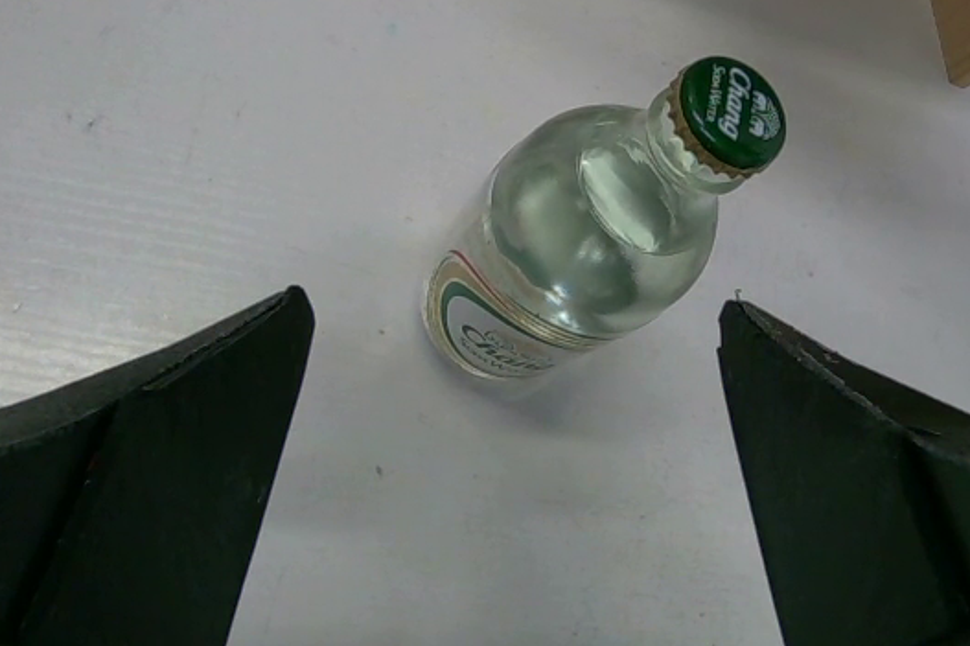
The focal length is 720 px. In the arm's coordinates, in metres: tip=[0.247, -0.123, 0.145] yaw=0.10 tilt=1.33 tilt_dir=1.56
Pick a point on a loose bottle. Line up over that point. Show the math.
Loose bottle: at (580, 243)
Where the gripper would land: (369, 416)
Offset right in the picture ≈ 0.025 m
Offset up in the picture ≈ 0.027 m
Picture right, in the arm's axes = (cos(yaw), sin(yaw)) = (cos(0.10), sin(0.10)) = (0.995, 0.100)
Picture up, in the arm's axes = (-sin(yaw), cos(yaw)) = (-0.100, 0.995)
Move = offset right × picture right + offset up × picture up = 0.025 × (0.995, 0.100) + 0.027 × (-0.100, 0.995) = (0.022, 0.029) m
New position = tip + move = (0.247, -0.123) + (0.022, 0.029) = (0.269, -0.094) m
Distance to move = √(0.022² + 0.029²) = 0.036 m
Lined up to begin with (within 0.02 m)? 0.036 ≥ 0.02, so no
